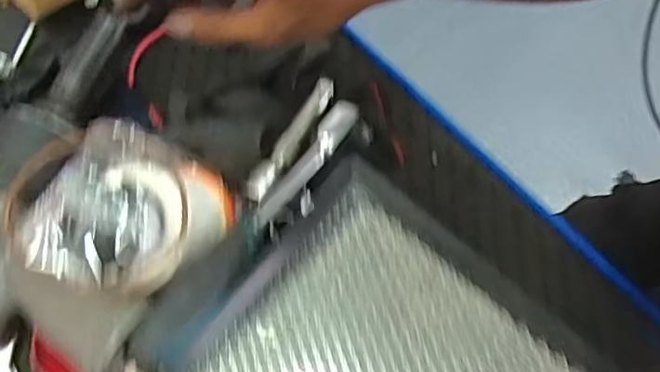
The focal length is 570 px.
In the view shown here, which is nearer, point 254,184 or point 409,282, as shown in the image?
point 409,282

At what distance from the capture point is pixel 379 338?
1.116 feet

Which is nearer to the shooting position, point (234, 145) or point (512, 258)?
point (234, 145)

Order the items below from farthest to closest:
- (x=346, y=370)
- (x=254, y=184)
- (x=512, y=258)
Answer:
(x=512, y=258)
(x=254, y=184)
(x=346, y=370)

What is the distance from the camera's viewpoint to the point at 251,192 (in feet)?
1.32

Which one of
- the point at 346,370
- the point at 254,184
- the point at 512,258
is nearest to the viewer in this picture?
the point at 346,370

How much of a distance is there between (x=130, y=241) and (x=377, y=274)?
14.7cm

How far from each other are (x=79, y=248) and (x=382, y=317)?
178 mm

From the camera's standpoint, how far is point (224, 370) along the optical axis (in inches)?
13.00

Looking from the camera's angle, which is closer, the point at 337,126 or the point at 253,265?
the point at 253,265

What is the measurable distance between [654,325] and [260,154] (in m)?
0.31

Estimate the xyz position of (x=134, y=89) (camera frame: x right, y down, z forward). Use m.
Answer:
(-0.164, -0.080, 0.458)

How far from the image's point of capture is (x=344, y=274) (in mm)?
348

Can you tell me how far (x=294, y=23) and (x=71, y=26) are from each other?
0.24m

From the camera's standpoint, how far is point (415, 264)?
1.161 feet

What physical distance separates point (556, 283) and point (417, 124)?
0.16 meters

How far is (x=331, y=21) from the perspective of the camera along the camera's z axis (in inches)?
13.62

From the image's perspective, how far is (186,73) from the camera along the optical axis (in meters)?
0.47

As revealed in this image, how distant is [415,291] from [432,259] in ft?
0.08

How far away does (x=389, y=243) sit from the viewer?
357 mm

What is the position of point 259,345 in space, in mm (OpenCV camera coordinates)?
(-41, 91, 333)

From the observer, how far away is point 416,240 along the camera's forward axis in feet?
1.18

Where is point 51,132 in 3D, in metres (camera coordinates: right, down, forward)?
(-0.191, -0.037, 0.374)
